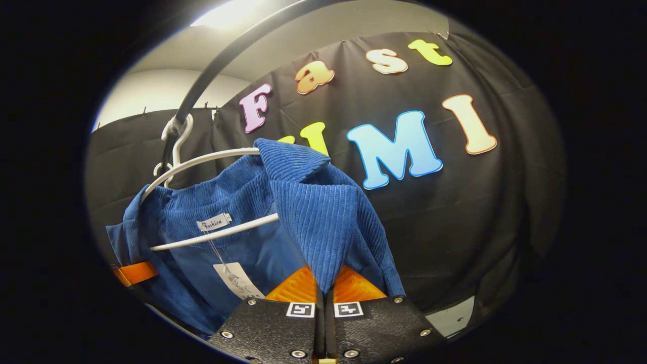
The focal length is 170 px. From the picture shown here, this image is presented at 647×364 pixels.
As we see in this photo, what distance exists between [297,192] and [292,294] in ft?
0.272

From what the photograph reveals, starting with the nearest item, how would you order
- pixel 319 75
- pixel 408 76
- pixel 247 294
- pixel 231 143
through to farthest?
1. pixel 247 294
2. pixel 408 76
3. pixel 319 75
4. pixel 231 143

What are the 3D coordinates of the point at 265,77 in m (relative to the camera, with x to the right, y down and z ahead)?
(-0.419, -0.868, 0.834)

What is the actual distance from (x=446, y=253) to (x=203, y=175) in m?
1.536

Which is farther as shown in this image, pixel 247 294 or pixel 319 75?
pixel 319 75

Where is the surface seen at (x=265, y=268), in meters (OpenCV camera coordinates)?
(-0.086, 0.135, 0.195)

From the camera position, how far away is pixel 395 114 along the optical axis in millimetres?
601

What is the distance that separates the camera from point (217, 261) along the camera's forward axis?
0.178 m

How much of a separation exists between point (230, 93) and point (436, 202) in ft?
8.320

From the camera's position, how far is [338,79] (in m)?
0.669

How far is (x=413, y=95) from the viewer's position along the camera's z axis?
1.784 feet

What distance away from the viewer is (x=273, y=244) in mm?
197

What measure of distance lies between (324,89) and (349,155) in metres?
0.430

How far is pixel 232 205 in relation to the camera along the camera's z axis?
7.11 inches

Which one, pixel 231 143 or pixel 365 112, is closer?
pixel 365 112

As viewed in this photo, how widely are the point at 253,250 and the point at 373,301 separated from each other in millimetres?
183

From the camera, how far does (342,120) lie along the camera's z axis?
70.2 centimetres

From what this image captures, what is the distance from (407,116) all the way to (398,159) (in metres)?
0.229

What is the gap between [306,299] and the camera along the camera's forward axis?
77 mm

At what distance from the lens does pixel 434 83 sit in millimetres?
475

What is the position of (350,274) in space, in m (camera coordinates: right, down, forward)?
(0.020, 0.078, 0.108)

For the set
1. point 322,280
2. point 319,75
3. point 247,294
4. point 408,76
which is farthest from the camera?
point 319,75

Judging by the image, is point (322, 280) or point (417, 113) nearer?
point (322, 280)
